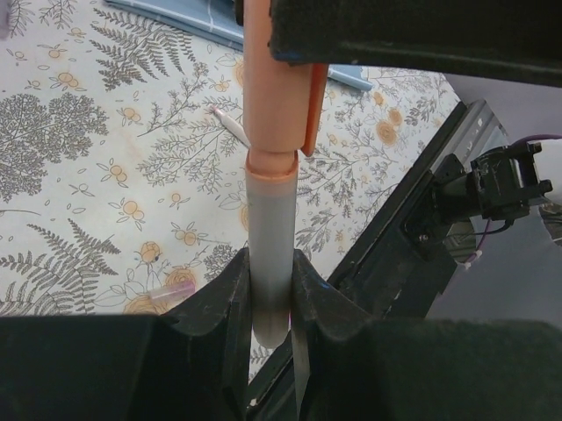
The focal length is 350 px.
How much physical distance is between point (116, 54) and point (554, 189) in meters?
0.492

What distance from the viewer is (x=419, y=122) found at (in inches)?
21.82

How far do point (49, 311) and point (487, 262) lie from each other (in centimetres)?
59.9

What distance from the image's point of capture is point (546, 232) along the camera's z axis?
675 mm

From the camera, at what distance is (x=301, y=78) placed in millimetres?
73

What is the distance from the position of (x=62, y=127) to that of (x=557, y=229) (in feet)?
2.778

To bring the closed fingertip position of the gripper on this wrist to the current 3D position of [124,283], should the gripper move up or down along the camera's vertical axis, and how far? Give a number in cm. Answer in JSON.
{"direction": "down", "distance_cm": 4.2}

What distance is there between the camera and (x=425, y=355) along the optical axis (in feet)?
0.103

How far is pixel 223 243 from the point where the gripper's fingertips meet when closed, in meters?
0.202

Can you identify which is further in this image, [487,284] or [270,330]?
[487,284]

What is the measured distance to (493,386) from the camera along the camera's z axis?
0.030 meters

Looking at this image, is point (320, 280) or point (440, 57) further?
point (320, 280)

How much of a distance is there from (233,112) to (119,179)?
146mm

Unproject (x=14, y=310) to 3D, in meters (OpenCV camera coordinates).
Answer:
(-0.193, 0.072, 0.253)

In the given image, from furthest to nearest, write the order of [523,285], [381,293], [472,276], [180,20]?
[523,285] → [472,276] → [381,293] → [180,20]

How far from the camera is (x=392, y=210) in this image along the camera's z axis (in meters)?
0.477

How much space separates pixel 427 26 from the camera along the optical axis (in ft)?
0.225

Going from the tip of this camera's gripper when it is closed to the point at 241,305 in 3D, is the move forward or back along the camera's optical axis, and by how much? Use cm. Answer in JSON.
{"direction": "back", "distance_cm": 6.2}

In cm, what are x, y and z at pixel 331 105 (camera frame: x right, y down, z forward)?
(7.8, -14.6, 46.6)

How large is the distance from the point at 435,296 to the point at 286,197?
461mm

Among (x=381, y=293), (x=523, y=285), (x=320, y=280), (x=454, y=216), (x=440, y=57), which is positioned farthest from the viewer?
(x=523, y=285)

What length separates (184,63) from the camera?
0.372m

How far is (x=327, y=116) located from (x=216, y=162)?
0.179 m

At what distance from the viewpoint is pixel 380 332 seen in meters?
0.033

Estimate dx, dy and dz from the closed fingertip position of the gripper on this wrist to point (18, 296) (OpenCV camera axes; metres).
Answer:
(-0.191, 0.045, 0.106)

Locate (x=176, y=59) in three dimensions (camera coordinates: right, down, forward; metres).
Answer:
(-0.105, -0.166, 0.368)

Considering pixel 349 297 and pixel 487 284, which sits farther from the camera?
pixel 487 284
